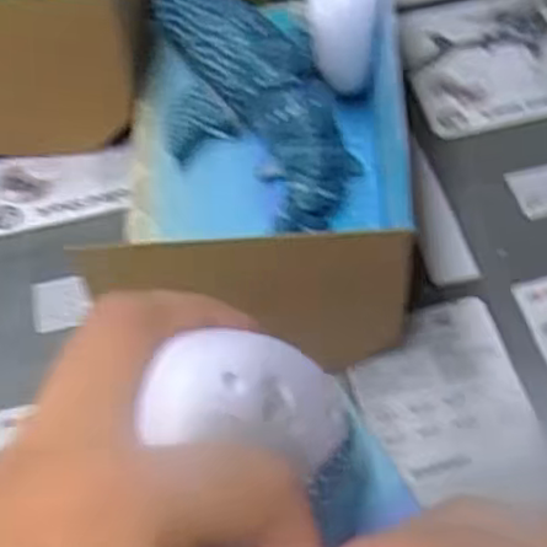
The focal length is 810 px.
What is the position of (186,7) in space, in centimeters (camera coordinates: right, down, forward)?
(-5.5, -16.9, 52.4)

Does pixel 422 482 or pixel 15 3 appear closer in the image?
pixel 422 482

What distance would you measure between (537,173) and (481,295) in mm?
110

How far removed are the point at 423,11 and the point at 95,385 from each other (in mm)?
524

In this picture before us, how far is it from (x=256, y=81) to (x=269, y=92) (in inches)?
0.43

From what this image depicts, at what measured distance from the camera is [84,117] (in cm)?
68.1

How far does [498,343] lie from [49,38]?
41.5 cm

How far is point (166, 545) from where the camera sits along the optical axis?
0.159 m

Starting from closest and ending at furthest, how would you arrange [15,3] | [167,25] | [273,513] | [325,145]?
[273,513]
[325,145]
[167,25]
[15,3]

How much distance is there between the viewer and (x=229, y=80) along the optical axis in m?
0.496

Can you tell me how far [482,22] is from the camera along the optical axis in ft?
2.053

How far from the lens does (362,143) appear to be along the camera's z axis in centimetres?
50.6

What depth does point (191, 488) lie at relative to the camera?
0.547 feet

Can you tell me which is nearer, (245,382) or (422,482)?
(245,382)

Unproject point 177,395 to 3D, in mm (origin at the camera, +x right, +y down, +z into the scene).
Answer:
(-23, 29, 195)

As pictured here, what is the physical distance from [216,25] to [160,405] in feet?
1.204

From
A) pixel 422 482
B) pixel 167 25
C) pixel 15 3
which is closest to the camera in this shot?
pixel 422 482

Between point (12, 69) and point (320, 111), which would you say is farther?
point (12, 69)

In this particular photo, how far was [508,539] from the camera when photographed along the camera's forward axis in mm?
184

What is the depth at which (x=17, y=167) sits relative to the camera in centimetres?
57.0

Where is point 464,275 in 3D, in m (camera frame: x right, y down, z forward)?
(0.116, 0.001, 0.492)

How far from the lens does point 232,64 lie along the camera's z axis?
0.497 meters

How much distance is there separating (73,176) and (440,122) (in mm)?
257
